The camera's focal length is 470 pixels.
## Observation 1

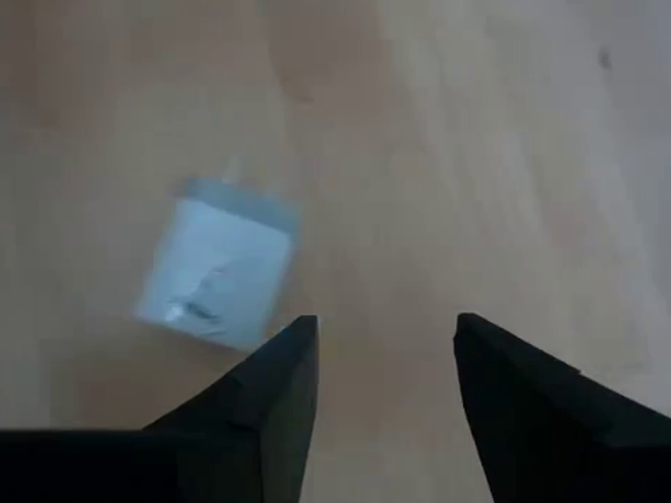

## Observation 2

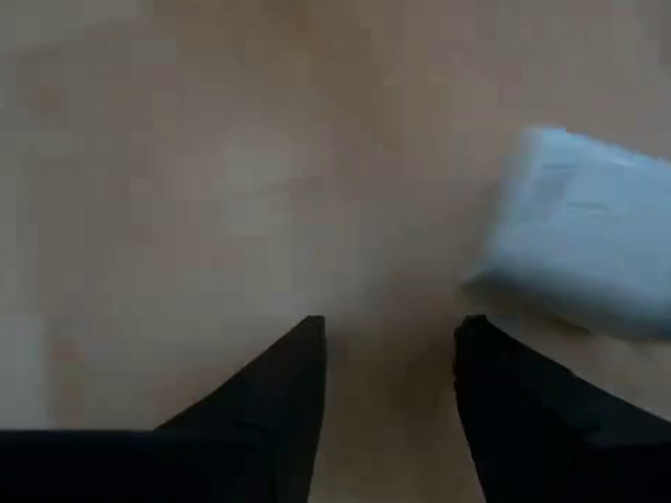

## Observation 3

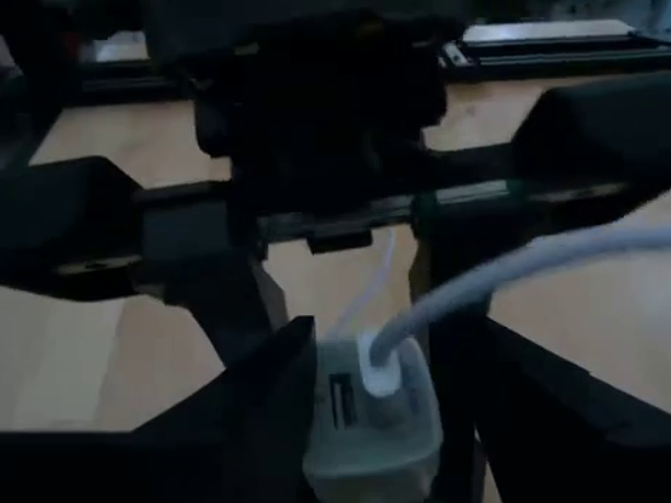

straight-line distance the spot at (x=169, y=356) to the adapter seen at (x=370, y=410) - 20 cm.
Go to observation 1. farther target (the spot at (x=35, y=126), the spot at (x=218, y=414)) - The spot at (x=35, y=126).
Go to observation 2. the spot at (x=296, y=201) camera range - 12 cm.
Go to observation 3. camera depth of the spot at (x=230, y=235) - 10 cm.
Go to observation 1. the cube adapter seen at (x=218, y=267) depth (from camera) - 15 cm.
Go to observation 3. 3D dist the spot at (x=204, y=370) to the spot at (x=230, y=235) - 18 cm.
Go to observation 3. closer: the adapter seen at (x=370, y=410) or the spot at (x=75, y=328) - The adapter seen at (x=370, y=410).
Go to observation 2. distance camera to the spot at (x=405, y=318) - 11 cm.
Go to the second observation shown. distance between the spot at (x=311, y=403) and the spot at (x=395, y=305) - 4 cm.
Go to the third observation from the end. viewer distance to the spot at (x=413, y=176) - 17 cm.
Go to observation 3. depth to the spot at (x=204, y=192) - 10 cm.
